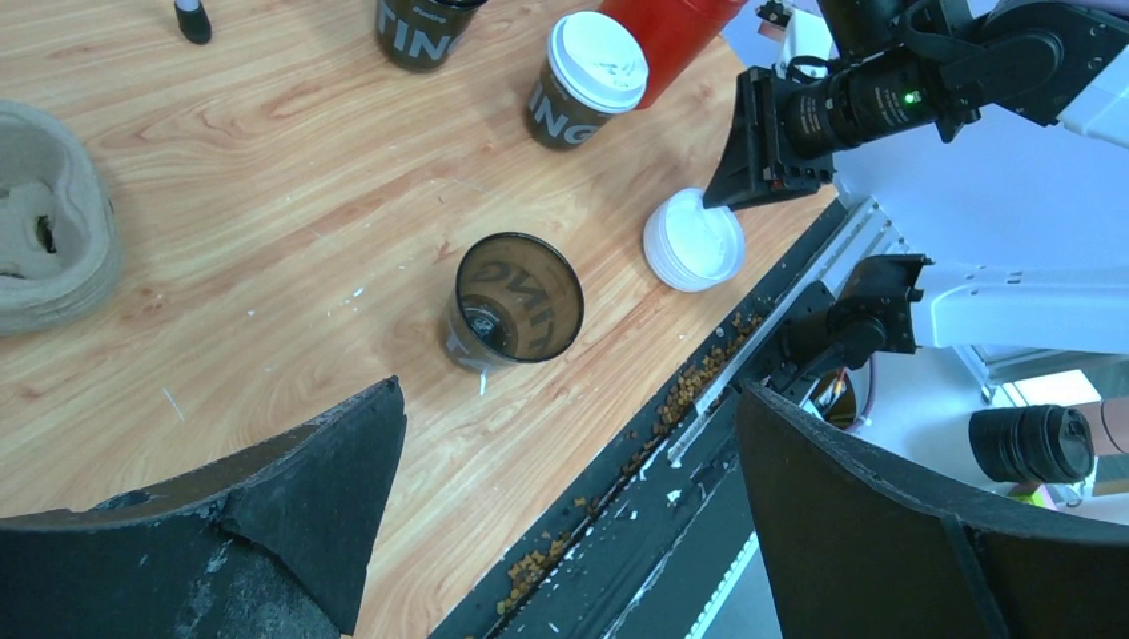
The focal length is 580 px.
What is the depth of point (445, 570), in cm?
38.5
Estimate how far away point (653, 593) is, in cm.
44.8
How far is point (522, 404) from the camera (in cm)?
44.8
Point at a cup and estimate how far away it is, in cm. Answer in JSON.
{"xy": [590, 87], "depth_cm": 44.8}
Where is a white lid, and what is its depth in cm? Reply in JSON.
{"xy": [691, 236], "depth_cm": 53.2}
